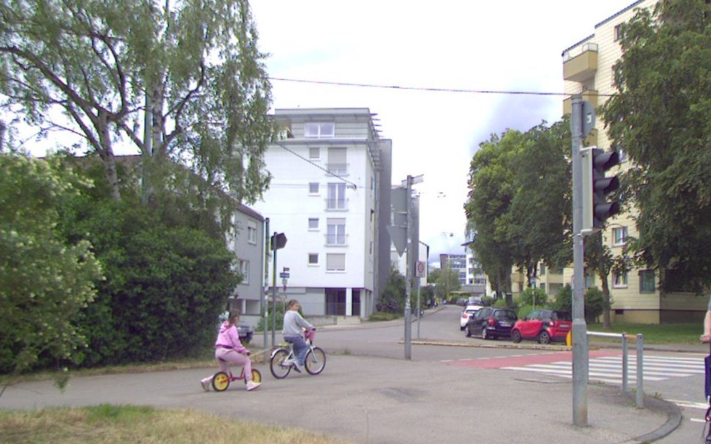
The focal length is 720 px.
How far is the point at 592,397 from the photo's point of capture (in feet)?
31.6

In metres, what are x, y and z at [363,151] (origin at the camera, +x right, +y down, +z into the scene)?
(0.62, -5.54, 60.33)

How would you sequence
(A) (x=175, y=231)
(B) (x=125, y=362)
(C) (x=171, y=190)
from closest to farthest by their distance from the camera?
(B) (x=125, y=362) < (A) (x=175, y=231) < (C) (x=171, y=190)

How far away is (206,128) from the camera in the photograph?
739 inches

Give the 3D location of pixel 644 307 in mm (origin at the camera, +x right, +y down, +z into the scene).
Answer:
(17992, 5148, 44781)

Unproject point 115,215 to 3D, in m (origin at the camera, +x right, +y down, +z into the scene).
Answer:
(-5.00, -0.12, 15.08)

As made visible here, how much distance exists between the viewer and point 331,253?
5962cm

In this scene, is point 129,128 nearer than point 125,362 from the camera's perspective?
No

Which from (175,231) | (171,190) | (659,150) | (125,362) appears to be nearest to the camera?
(125,362)

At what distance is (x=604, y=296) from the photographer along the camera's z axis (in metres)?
46.1

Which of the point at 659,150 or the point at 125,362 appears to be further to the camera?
the point at 659,150

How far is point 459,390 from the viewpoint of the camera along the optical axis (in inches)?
406

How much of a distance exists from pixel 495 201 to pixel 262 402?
181ft

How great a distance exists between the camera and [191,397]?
9973 millimetres

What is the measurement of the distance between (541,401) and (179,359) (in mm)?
8740

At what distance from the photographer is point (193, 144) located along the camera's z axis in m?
18.7

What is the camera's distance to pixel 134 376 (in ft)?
40.9

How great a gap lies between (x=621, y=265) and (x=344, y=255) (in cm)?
2514

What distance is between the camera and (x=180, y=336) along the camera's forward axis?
50.4ft

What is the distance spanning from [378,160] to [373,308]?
16.2 meters

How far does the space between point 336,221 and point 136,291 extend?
45.5m

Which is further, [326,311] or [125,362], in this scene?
[326,311]

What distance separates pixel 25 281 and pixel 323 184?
176ft
